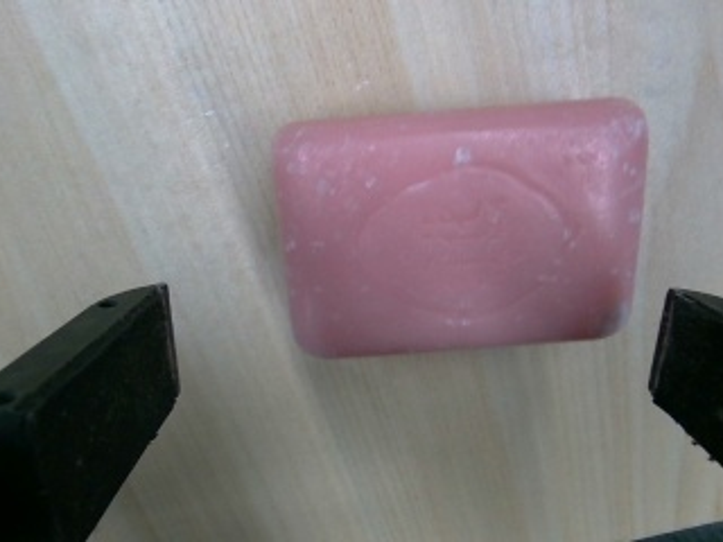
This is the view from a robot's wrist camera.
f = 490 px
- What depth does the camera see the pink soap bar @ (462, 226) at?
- roughly 9.9 centimetres
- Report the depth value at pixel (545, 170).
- roughly 9.6 centimetres
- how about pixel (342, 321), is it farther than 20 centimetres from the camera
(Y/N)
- N
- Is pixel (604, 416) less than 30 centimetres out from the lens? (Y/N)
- Y
